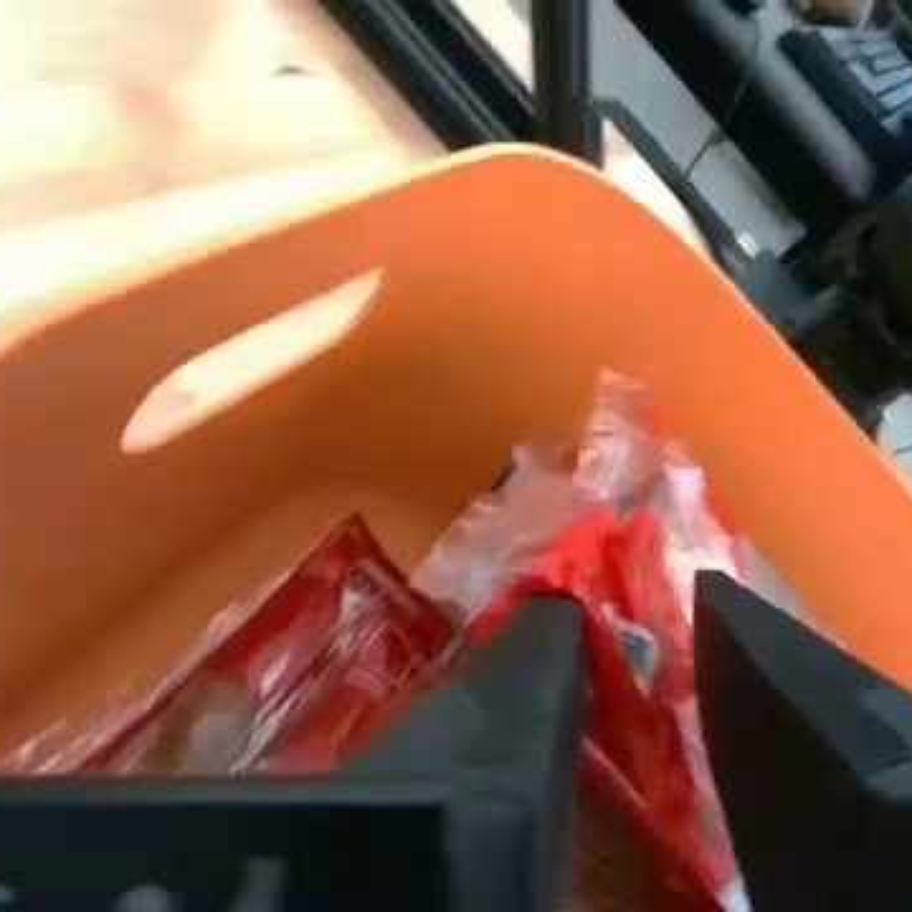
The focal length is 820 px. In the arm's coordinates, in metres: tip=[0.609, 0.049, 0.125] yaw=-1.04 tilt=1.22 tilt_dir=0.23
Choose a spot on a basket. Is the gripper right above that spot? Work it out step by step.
Basket: at (520, 254)
Spot straight below the gripper: (250, 845)
Error right in the picture ~ -0.010 m, after correcting for the viewing angle (in raw pixels, the point is right of the landing spot)
Error up in the picture ~ 0.099 m
Picture right, in the arm's axes = (cos(yaw), sin(yaw)) = (cos(-1.04), sin(-1.04)) = (0.506, -0.862)
Picture up, in the arm's axes = (-sin(yaw), cos(yaw)) = (0.862, 0.506)
Move = error right * picture right + error up * picture up = -0.010 * (0.506, -0.862) + 0.099 * (0.862, 0.506) = (0.080, 0.059) m
New position = tip + move = (0.609, 0.049) + (0.080, 0.059) = (0.689, 0.108) m
Length of the move = sqrt(0.080**2 + 0.059**2) = 0.099 m
Lined up (within 0.02 m)? 0.099 >= 0.02, so no
